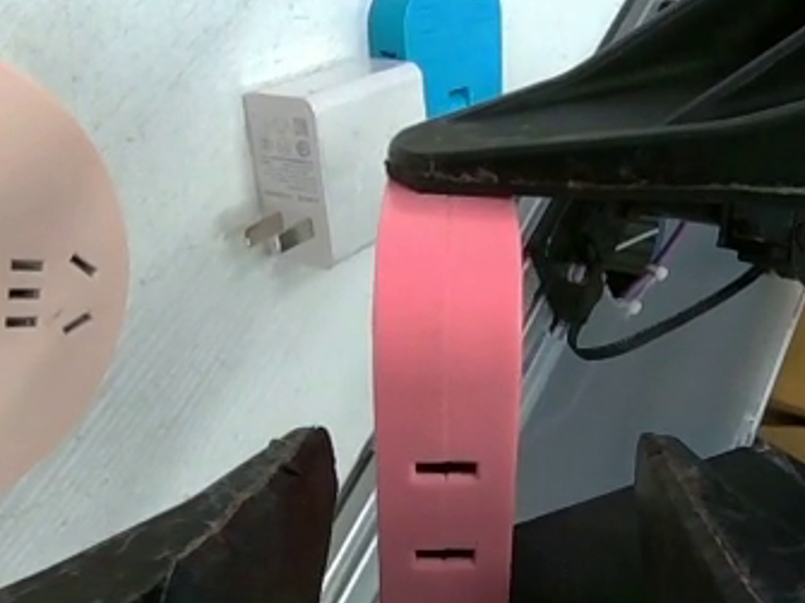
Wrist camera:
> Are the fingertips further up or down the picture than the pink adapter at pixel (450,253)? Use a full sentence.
The fingertips are further down in the picture.
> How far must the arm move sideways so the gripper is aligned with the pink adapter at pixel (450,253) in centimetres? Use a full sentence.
The sideways correction needed to align the end effector with the pink adapter at pixel (450,253) is 0.2 cm left.
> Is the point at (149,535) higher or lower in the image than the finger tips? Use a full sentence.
The point at (149,535) is lower in the image.
